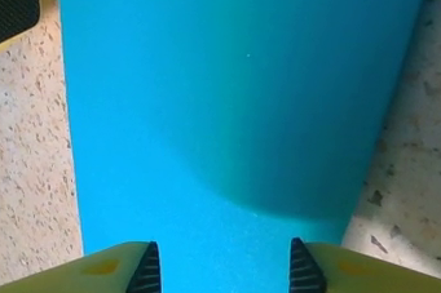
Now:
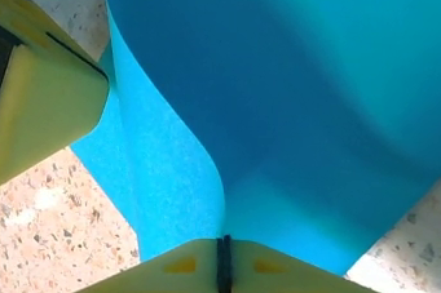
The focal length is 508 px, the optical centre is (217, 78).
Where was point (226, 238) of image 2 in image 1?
on the gripper
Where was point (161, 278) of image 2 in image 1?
on the gripper
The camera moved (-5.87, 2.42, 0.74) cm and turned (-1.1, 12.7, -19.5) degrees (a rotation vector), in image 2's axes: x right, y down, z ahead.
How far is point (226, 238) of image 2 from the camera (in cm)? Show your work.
Same point in image 1: it moves with the camera, so can't triangulate
Depth ≈ 9.0 cm
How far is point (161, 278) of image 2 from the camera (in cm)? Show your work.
Same point in image 1: it moves with the camera, so can't triangulate
Depth ≈ 7.4 cm
